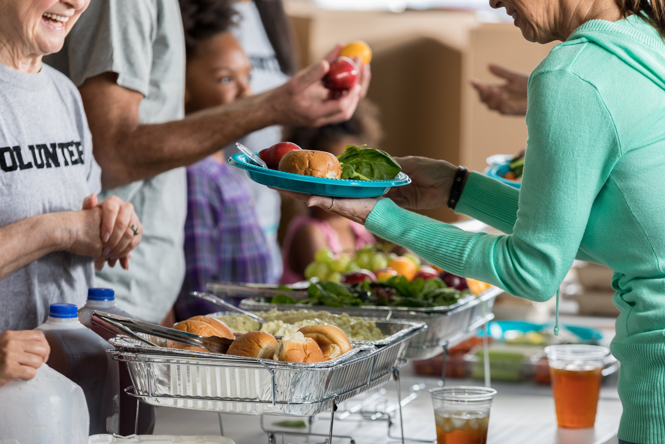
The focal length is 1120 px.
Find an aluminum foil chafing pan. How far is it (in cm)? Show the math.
Position in the image: (256, 377)
Edge pixels: (134, 380), (403, 359)
Size in pixels = √((403 − 134)² + (380 − 359)²) = 270 px
True size ≈ 39.1 cm
Depth = focal length × true size ÷ size in pixels = 1120 × 39.1 ÷ 270 = 162.2 cm
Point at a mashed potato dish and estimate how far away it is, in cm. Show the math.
Position in the image: (302, 320)
Edge pixels: (215, 316), (385, 336)
Size in pixels = √((385 − 215)² + (336 − 316)²) = 171 px
True size ≈ 30.0 cm
Depth = focal length × true size ÷ size in pixels = 1120 × 30.0 ÷ 171 = 196.5 cm
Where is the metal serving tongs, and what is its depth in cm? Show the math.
Position in the image: (157, 331)
Edge pixels: (90, 319), (230, 345)
Size in pixels = √((230 − 90)² + (345 − 319)²) = 142 px
True size ≈ 21.1 cm
Depth = focal length × true size ÷ size in pixels = 1120 × 21.1 ÷ 142 = 166.4 cm
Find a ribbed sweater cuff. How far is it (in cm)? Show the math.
Position in the image: (422, 235)
Edge pixels: (371, 212), (466, 255)
Size in pixels = √((466 − 371)² + (255 − 212)²) = 104 px
True size ≈ 16.2 cm
Depth = focal length × true size ÷ size in pixels = 1120 × 16.2 ÷ 104 = 174.5 cm
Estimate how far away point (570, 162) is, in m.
1.591
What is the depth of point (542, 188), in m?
1.615
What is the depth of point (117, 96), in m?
2.227
